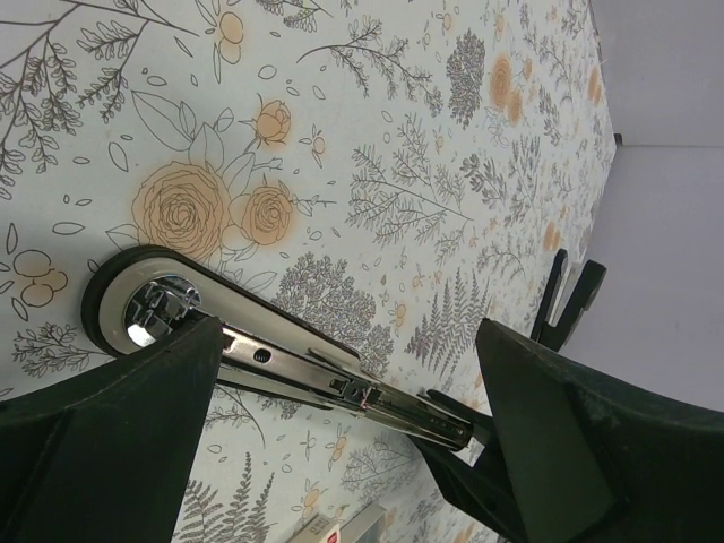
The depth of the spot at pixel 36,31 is 120 mm.
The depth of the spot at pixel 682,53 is 547 mm.
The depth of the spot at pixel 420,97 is 268 mm.
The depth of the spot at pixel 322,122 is 210 mm.
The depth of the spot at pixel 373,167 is 248 mm.
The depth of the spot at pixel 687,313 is 693 mm.
